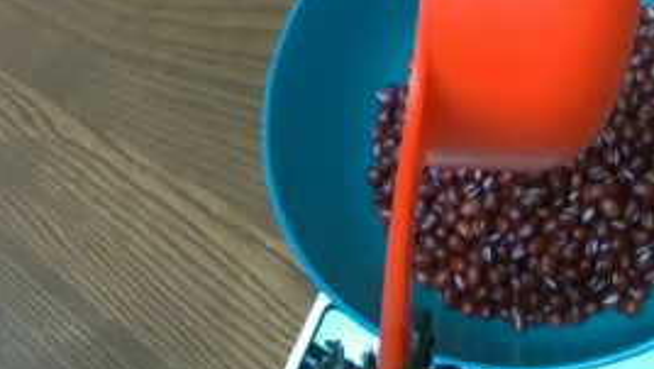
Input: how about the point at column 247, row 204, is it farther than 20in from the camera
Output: no
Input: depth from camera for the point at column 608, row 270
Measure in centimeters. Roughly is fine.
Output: 24cm
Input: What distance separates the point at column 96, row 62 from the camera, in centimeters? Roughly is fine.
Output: 45cm
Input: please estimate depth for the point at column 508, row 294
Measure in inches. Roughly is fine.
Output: 10in
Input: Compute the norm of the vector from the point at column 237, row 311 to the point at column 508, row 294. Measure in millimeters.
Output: 146mm
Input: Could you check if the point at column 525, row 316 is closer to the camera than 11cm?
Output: no
